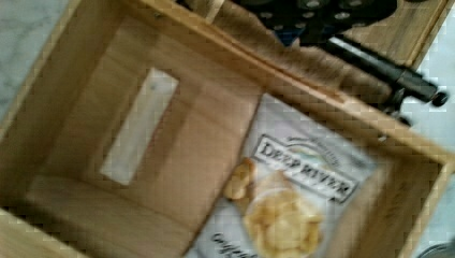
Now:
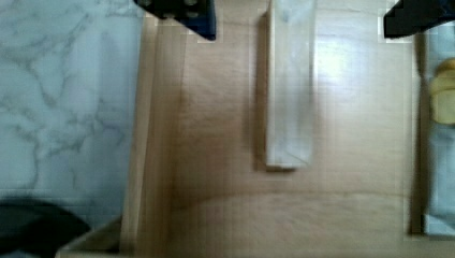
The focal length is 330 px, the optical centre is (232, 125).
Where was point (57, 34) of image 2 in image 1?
[21, 21]
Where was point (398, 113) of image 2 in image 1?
[213, 175]
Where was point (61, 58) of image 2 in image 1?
[17, 39]
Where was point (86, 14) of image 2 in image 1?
[47, 16]
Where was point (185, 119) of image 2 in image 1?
[72, 119]
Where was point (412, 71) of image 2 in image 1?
[235, 151]
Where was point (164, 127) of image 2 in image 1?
[40, 122]
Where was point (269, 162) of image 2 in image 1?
[102, 172]
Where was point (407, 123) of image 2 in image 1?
[216, 183]
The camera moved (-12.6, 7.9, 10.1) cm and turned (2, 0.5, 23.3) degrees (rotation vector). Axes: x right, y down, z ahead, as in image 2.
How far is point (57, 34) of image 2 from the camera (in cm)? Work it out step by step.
Same point in image 1: (21, 21)
Lens distortion: small
Without the rotation = (21, 21) rotated by (-2, -0.5, -23.3) degrees = (-4, 125)
Disparity in y = 125 - 34 = 91 px
Pixels from centre = 125 - 125 = 0 px
Depth = (focal length * move down - pixels from centre * move ahead) / disparity = (330 * 7.9 - 0 * 10.1) / 91 = (2607 - 0) / 91 = 2607 / 91 = 28.6 cm
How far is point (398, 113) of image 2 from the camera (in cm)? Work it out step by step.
Same point in image 1: (213, 175)
Lens distortion: small
Without the rotation = (213, 175) rotated by (-2, -0.5, -23.3) degrees = (234, 191)
Disparity in x = 234 - 398 = -164 px
Pixels from centre = 234 - 232 = 2 px
Depth = (focal length * move right - pixels from centre * move ahead) / disparity = (330 * (-12.6) - 2 * 10.1) / (-164) = (-4158 - 20.2) / (-164) = -4178.2 / (-164) = 25.5 cm
